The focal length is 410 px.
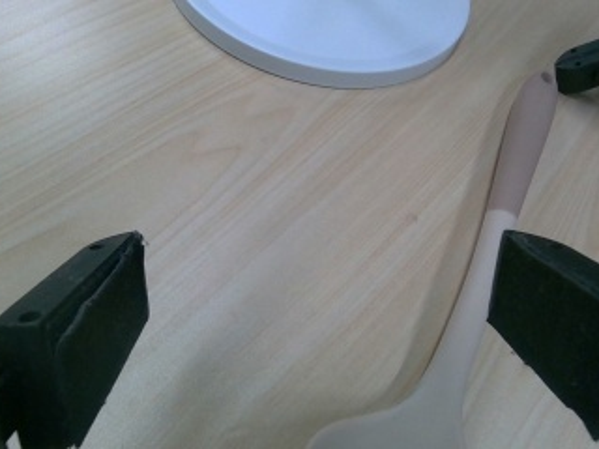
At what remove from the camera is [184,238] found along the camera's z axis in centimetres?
18.1

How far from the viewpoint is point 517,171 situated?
0.234m

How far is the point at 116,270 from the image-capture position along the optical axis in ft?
0.259

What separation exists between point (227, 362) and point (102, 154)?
0.378ft

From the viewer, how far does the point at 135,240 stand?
8.9cm

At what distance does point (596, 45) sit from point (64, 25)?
319 mm

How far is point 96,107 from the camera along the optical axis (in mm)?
202

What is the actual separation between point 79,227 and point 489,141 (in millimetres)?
226

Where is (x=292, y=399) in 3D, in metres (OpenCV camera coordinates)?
(-0.003, 0.069, 0.160)

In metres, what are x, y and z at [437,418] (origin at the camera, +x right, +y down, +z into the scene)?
(0.055, 0.078, 0.165)

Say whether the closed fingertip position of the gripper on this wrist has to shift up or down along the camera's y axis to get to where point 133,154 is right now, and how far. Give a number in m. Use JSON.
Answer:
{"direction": "up", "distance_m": 0.042}

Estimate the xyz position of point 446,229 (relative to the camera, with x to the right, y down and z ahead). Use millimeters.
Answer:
(74, 2, 210)

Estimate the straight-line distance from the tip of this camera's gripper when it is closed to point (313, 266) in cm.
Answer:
7.4

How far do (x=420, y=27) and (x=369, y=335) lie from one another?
20.2cm

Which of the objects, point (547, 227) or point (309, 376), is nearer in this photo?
point (309, 376)

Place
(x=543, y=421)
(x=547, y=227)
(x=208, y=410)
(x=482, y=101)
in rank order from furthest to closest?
(x=482, y=101)
(x=547, y=227)
(x=543, y=421)
(x=208, y=410)

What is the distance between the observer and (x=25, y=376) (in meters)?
0.059

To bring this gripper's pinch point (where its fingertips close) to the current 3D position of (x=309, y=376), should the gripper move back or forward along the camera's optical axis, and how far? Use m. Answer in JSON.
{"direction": "forward", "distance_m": 0.051}

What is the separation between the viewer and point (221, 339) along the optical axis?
0.164m

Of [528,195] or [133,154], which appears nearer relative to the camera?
[133,154]

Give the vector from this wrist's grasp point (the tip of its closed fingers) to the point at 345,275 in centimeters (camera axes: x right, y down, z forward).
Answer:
(1.7, 1.6, 7.4)

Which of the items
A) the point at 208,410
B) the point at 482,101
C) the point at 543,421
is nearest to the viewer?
the point at 208,410

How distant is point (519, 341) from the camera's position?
0.088 metres

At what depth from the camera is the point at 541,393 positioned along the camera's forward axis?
0.181 meters

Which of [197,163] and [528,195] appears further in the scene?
[528,195]

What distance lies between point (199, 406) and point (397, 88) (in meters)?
0.206

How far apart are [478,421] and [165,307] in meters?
0.137
